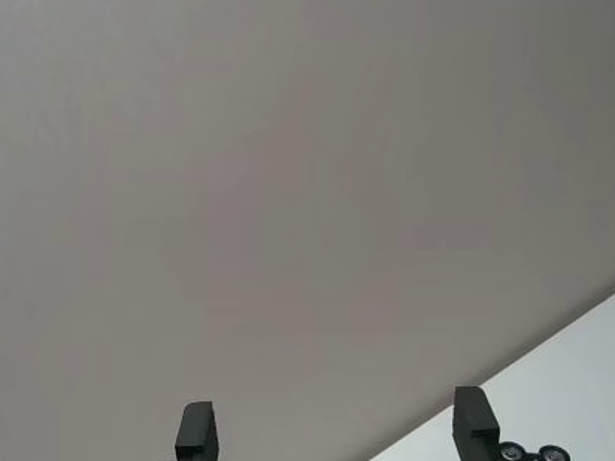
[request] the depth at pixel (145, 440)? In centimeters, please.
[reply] 35.1
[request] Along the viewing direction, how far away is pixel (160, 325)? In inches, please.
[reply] 13.3
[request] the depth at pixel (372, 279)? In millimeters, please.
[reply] 403
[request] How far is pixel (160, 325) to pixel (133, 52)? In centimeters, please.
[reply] 15.2
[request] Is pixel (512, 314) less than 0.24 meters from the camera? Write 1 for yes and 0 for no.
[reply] 0
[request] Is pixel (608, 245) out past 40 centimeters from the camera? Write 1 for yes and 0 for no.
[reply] 1
